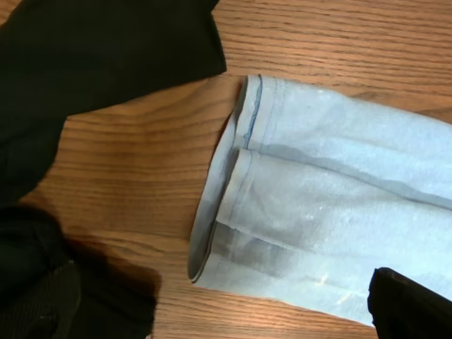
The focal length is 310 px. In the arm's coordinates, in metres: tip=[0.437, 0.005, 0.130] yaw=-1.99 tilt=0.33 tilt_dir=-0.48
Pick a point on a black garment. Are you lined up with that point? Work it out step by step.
Black garment: pixel (79, 55)
Going straight down, the gripper lands at: (221, 196)
Error right in the picture ≈ -0.083 m
Error up in the picture ≈ 0.089 m
Picture right, in the arm's axes = (cos(yaw), sin(yaw)) = (cos(-1.99), sin(-1.99)) = (-0.407, -0.913)
Picture up, in the arm's axes = (-sin(yaw), cos(yaw)) = (0.913, -0.407)
Move = error right × picture right + error up × picture up = -0.083 × (-0.407, -0.913) + 0.089 × (0.913, -0.407) = (0.115, 0.040) m
Goal = tip + move = (0.437, 0.005) + (0.115, 0.040) = (0.552, 0.045) m
Length of the move = √(0.115² + 0.040²) = 0.122 m
Lined up (within 0.02 m)? 0.122 ≥ 0.02, so no
